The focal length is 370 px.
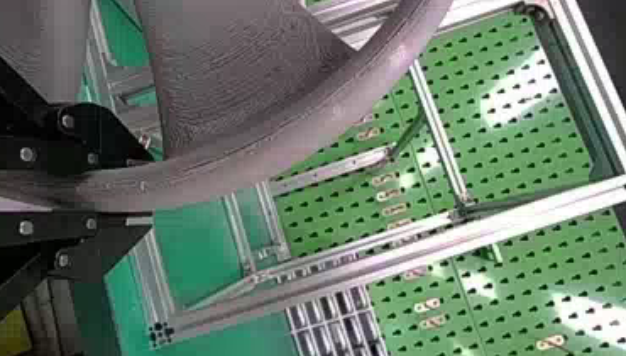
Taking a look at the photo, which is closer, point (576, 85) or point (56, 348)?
point (576, 85)

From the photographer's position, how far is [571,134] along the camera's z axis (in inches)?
45.19

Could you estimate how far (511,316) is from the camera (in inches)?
42.33

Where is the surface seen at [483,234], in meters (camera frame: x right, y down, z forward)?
(0.137, 0.046, 0.298)

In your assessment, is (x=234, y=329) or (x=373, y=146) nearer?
(x=234, y=329)

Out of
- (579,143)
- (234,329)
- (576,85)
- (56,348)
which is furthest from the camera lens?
(579,143)

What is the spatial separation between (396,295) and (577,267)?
538 millimetres

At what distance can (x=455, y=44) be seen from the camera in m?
1.208

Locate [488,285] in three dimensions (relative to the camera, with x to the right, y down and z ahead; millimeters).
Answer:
(521, 321, 1091)

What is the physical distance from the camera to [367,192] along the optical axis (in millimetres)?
1147

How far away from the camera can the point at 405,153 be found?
1.164 m

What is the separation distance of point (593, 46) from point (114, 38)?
1.621 ft

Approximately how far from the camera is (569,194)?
30.4 centimetres

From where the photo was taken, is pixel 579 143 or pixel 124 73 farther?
pixel 579 143

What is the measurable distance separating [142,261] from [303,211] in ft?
2.761

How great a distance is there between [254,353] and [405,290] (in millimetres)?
633

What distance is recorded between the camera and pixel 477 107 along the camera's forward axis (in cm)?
117.3

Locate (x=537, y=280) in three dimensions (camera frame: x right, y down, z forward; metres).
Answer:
(0.663, 0.304, 1.087)

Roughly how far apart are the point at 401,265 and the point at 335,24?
0.749 feet

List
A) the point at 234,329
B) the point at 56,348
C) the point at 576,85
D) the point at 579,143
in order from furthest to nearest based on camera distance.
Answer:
the point at 579,143, the point at 56,348, the point at 234,329, the point at 576,85

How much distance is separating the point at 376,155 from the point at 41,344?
1.163 metres

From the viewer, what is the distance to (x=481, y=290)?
108.9 cm

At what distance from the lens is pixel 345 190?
1.151 metres
